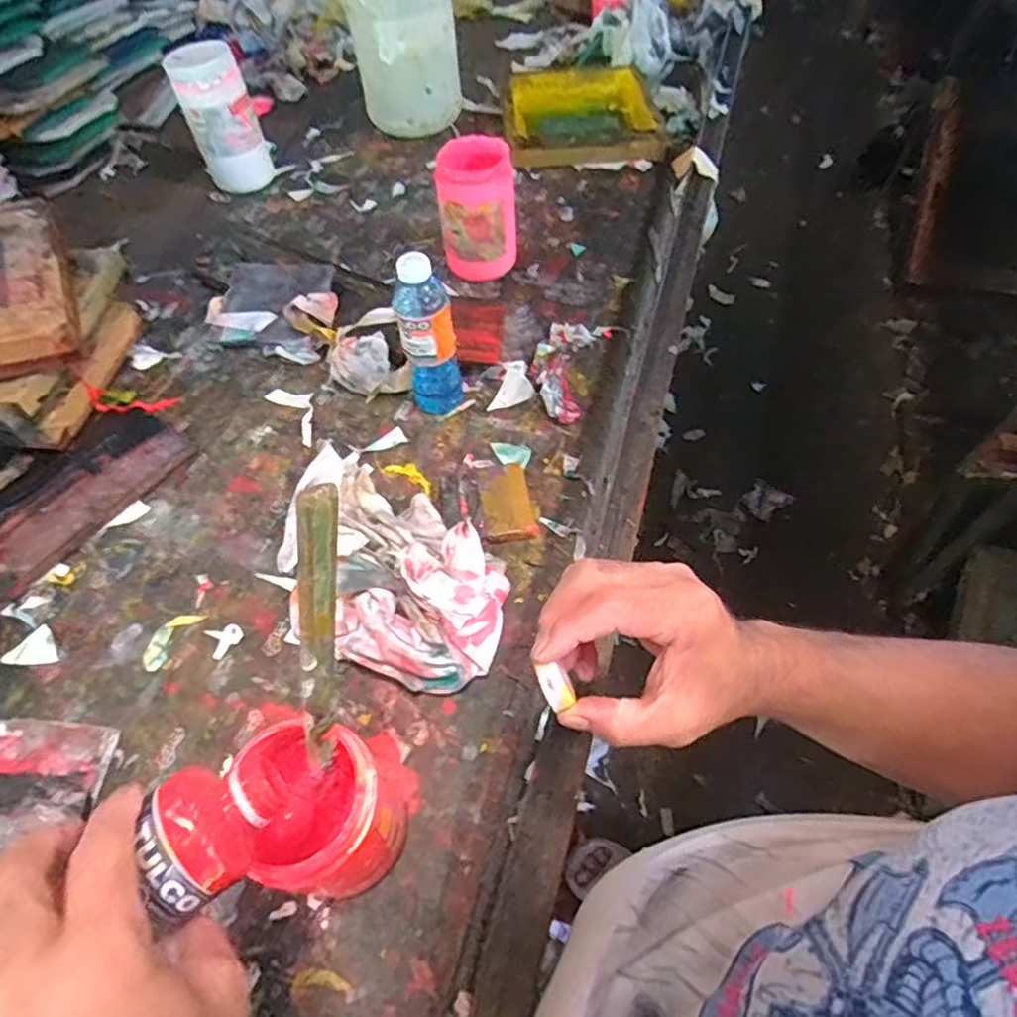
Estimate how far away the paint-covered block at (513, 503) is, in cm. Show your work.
Endpoints: (510, 464), (510, 541)
Physical size ~ 7.8 cm
Size in pixels = 541 - 464 = 77 px
Focal length ~ 640 px
Depth = focal length * physical size / size in pixels = 640 * 7.8 / 77 = 64.8 cm
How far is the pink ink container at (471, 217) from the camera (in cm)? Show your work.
Endpoints: (472, 134), (479, 282)
Physical size ~ 19.0 cm
Size in pixels = sqrt((479 - 472)**2 + (282 - 134)**2) = 148 px
Depth = focal length * physical size / size in pixels = 640 * 19.0 / 148 = 82.2 cm
